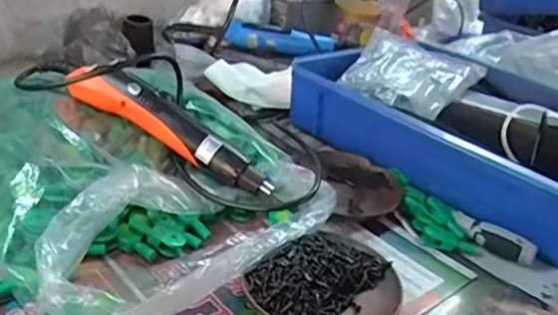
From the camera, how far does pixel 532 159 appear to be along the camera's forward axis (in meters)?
0.629

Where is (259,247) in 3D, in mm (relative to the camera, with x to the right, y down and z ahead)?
(-14, 67, 428)

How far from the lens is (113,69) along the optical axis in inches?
21.82

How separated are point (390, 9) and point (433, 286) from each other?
733mm

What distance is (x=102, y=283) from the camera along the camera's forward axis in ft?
1.337

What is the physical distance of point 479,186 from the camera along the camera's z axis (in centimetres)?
51.7

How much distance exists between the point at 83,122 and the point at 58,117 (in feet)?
0.081

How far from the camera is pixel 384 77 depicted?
696 mm

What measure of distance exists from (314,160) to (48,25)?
1.367 ft

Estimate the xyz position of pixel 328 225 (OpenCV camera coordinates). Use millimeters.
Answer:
(43, 60, 504)

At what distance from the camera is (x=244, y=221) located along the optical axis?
501 mm

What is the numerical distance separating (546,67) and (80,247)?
0.600 m

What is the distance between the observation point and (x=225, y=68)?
29.58 inches

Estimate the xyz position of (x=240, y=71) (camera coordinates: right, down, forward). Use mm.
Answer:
(-52, -116, 774)

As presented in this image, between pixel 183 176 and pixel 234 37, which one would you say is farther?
pixel 234 37

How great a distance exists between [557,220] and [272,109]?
36.3 cm

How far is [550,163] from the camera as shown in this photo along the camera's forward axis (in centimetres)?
62.3

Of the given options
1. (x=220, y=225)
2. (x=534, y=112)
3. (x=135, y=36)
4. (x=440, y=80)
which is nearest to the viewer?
(x=220, y=225)

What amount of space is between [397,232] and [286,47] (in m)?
0.422

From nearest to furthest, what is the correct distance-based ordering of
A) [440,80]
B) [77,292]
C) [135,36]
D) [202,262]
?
[77,292], [202,262], [440,80], [135,36]

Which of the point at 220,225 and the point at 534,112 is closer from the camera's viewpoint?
the point at 220,225

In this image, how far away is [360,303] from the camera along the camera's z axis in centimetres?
41.0

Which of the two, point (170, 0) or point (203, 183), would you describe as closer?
point (203, 183)
